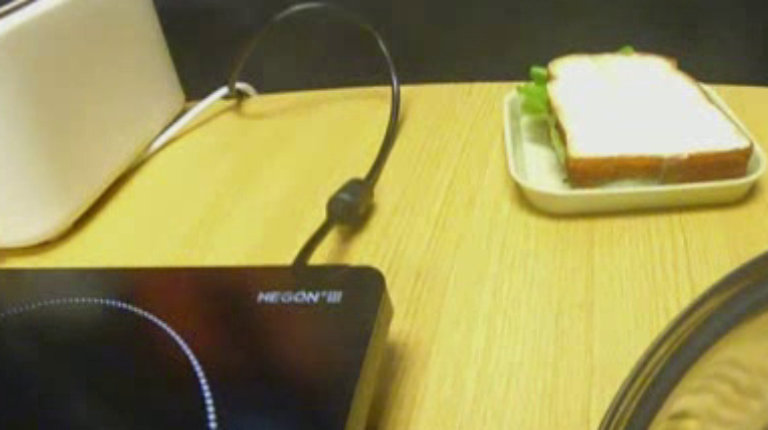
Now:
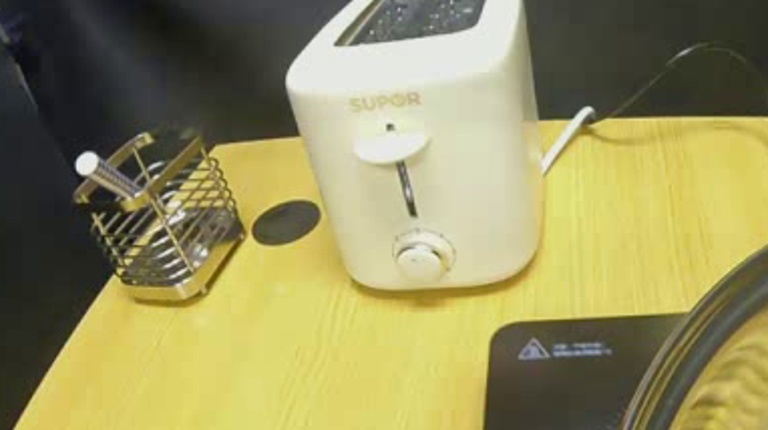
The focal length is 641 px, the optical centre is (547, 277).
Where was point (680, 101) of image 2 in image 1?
[365, 76]
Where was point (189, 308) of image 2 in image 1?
out of view
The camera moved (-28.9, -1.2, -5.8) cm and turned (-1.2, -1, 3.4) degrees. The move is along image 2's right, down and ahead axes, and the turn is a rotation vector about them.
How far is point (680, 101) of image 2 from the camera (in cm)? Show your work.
Match in image 1: (365, 76)
Lens distortion: too large to triangulate
Depth ≈ 57.9 cm
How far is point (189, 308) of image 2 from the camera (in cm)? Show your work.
Match in image 1: out of view, so can't triangulate
Depth ≈ 36.7 cm
